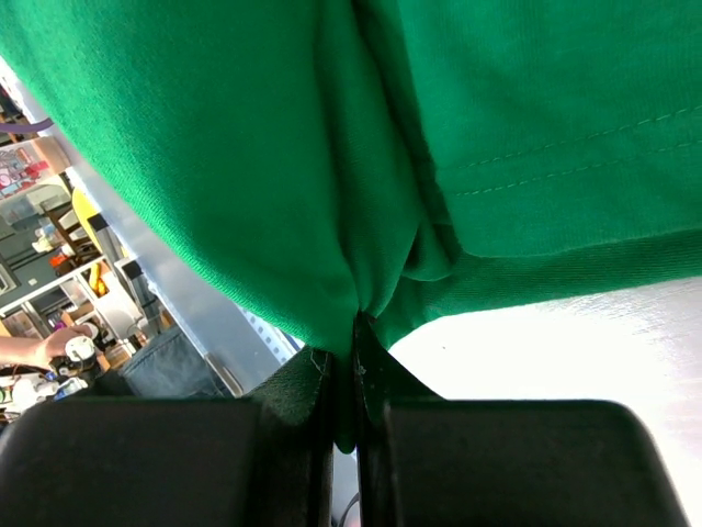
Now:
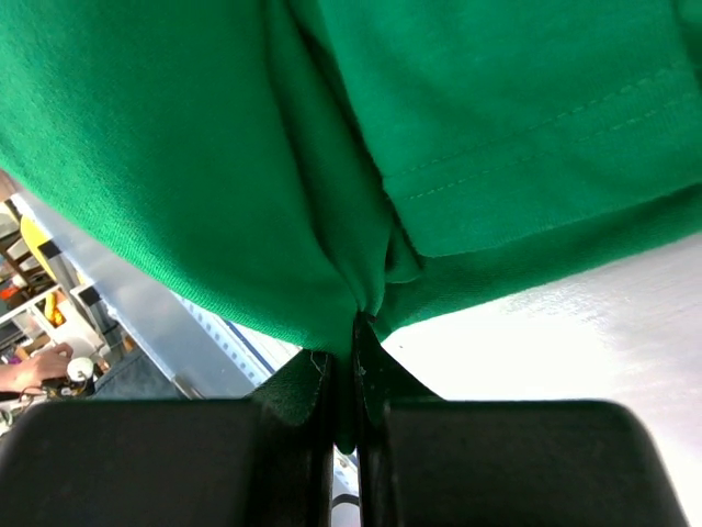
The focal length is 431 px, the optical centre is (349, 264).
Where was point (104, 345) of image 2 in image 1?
[143, 317]
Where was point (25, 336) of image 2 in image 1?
[71, 303]
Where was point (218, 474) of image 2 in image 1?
on the gripper
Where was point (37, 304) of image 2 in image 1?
[83, 273]
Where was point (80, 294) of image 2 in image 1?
[123, 267]
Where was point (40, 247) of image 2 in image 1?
[89, 219]
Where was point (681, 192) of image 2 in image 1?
out of view
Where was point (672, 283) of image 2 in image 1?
out of view
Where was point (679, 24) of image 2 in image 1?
out of view
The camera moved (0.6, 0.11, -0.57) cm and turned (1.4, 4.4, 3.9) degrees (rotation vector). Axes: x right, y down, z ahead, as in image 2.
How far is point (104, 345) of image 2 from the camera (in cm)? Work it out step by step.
Match in image 1: (143, 317)
Lens distortion: small
Without the rotation = (143, 317) rotated by (-1.4, -4.4, -3.9) degrees = (105, 346)
Parallax in x = 105 - 104 = 1 px, too small to triangulate
Depth by eye ≈ 89.1 cm
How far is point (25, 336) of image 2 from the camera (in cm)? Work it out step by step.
Match in image 1: (71, 303)
Lens distortion: small
Without the rotation = (71, 303) rotated by (-1.4, -4.4, -3.9) degrees = (25, 337)
Parallax in y = 337 - 336 = 1 px, too small to triangulate
Depth by eye ≈ 323.8 cm
